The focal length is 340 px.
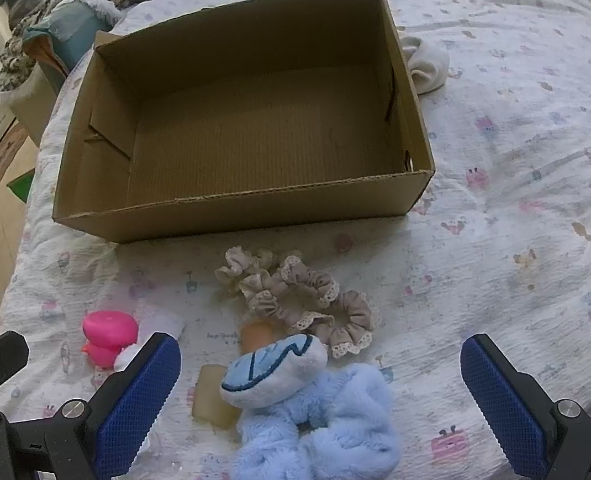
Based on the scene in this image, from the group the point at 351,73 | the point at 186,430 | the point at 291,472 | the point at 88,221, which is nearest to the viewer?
the point at 291,472

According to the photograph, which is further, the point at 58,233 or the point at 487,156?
the point at 58,233

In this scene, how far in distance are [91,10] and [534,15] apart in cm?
96.8

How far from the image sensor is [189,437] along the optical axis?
0.19 meters

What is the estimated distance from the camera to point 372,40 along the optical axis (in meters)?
0.28

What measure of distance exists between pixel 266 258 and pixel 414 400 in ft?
0.46

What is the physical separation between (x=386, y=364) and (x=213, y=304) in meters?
0.14

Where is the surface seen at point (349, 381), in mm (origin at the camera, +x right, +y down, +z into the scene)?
(26, 72, 160)

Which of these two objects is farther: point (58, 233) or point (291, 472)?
point (58, 233)

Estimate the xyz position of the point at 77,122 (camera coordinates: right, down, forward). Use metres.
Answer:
(-0.196, -0.103, 0.244)

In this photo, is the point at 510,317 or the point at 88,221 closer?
the point at 510,317

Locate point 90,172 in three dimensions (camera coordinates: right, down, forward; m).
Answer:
(-0.188, -0.060, 0.264)

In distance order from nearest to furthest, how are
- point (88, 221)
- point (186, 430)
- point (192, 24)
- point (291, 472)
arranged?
point (291, 472) < point (186, 430) < point (88, 221) < point (192, 24)

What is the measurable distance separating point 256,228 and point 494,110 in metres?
0.29

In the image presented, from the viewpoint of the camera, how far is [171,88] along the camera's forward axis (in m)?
0.34

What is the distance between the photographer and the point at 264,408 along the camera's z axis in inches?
6.60

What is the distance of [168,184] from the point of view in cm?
31.9

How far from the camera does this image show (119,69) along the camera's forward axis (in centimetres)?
28.8

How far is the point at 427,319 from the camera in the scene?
0.20m

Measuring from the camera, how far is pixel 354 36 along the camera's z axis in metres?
0.28

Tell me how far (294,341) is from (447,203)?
0.624ft

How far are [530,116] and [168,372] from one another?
0.41 metres

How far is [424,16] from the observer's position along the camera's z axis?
0.51 metres
